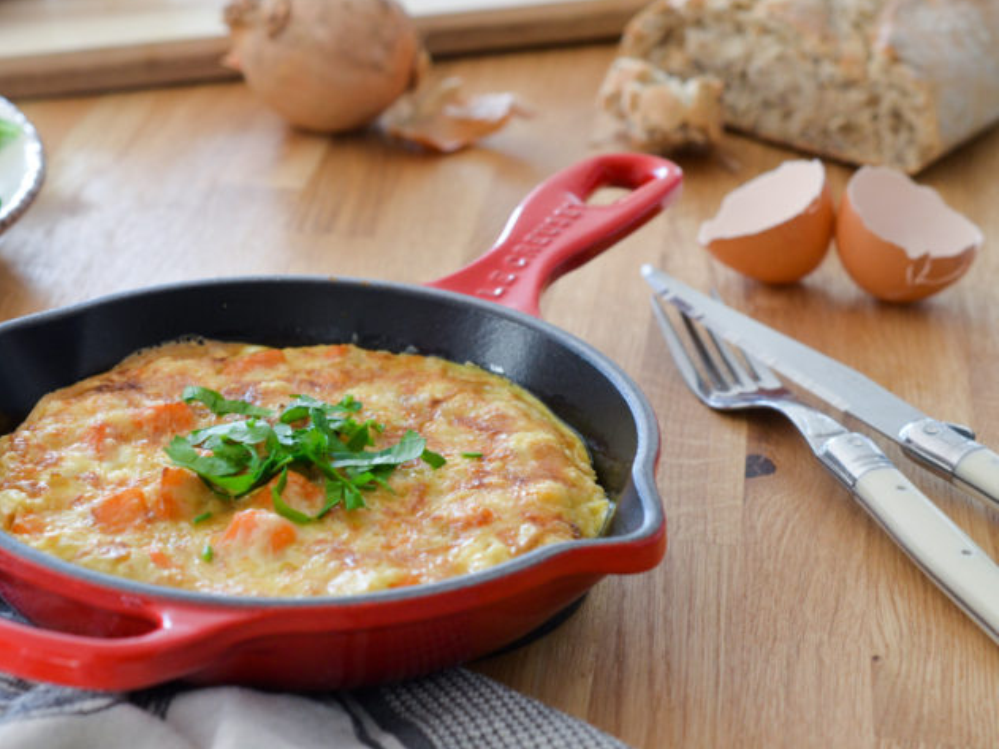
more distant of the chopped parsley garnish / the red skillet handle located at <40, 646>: chopped parsley garnish
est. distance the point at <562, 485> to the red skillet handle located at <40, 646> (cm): 16
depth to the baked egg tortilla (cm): 54
